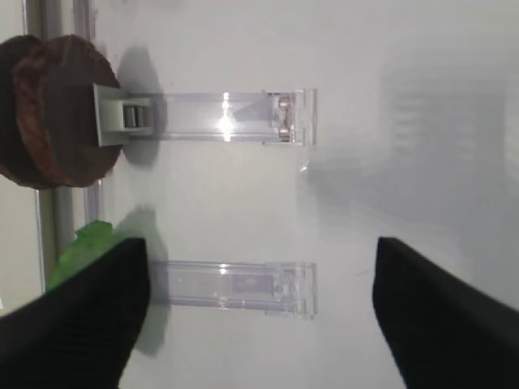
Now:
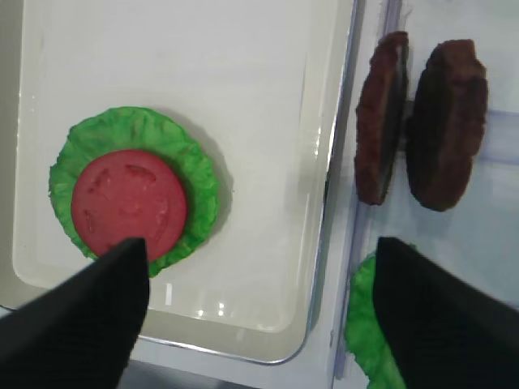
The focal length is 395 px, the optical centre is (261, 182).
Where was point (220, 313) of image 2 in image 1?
out of view
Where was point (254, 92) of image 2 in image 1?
out of view
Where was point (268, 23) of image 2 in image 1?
out of view
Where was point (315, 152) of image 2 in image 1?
hidden
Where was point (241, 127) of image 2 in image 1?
out of view
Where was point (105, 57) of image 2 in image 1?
out of view
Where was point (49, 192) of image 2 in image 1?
out of view
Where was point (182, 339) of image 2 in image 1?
out of view
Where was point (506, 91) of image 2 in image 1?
[183, 77]
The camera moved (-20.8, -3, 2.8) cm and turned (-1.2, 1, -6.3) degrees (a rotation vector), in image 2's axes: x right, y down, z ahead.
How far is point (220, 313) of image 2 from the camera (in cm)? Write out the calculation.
Match in image 1: out of view, so can't triangulate
Estimated depth: about 30.1 cm
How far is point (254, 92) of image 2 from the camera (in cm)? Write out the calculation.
Match in image 1: out of view, so can't triangulate
Estimated depth: about 27.7 cm
